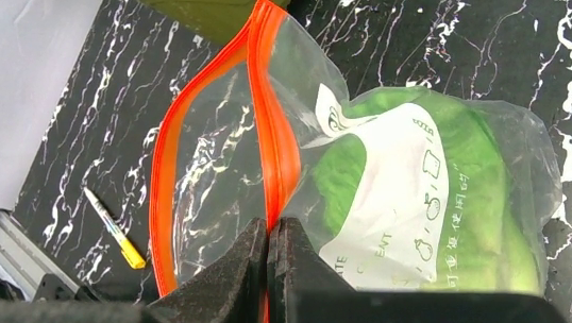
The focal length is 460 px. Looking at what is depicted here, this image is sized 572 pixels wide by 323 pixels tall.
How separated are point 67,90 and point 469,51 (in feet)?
1.992

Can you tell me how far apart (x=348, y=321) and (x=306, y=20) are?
1.613ft

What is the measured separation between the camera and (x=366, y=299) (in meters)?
0.034

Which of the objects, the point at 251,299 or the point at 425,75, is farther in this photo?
the point at 425,75

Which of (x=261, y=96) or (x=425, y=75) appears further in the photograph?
(x=425, y=75)

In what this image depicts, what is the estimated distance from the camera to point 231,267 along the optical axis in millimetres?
99

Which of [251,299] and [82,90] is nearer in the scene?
[251,299]

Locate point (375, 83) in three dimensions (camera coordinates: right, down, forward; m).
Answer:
(0.084, -0.073, 0.431)

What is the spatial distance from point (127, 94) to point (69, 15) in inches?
8.40

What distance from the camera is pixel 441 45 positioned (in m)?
0.405

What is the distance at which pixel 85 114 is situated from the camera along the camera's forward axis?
0.687 meters

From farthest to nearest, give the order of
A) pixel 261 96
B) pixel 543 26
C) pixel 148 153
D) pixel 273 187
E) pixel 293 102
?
pixel 148 153 > pixel 543 26 > pixel 293 102 > pixel 261 96 > pixel 273 187

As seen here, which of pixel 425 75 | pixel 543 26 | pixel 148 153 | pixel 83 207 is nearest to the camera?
pixel 543 26

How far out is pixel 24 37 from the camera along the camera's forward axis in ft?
2.323

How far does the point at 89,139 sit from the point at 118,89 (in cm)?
8.3

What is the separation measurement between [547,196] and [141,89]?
1.643 feet

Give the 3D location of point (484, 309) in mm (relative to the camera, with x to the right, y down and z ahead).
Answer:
(15, 11, 34)

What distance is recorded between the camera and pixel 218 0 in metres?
0.434

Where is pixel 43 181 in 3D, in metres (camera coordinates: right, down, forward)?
(-0.368, 0.030, 0.704)

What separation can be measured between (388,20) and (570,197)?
0.743 ft

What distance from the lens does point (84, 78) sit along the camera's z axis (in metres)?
0.715

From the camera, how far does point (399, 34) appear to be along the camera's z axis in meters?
0.431

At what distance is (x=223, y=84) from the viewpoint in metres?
0.188
